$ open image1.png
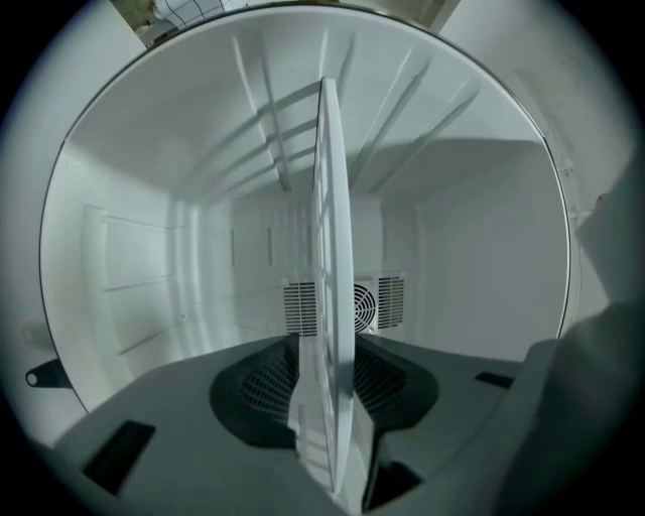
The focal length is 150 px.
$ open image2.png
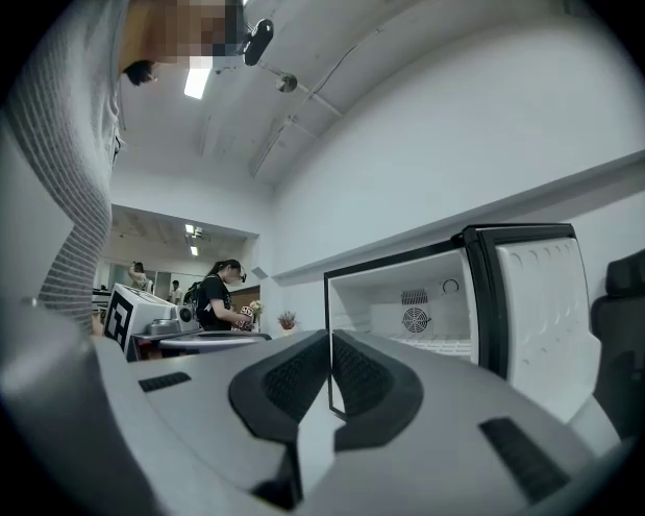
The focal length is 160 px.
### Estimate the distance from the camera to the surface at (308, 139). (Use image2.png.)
187 centimetres

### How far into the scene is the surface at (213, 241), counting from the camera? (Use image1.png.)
21 centimetres

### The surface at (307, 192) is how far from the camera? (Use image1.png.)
21 centimetres

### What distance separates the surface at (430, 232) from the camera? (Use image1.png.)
22 centimetres

